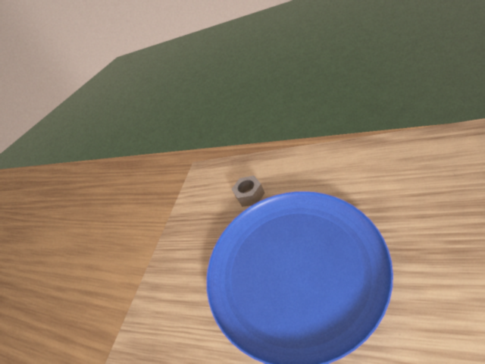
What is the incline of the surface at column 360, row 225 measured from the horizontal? About 28°.
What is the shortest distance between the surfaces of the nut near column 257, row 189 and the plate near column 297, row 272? About 1.4 cm.
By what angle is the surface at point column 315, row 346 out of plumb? About 71°.
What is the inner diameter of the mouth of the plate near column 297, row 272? About 18.8 cm.
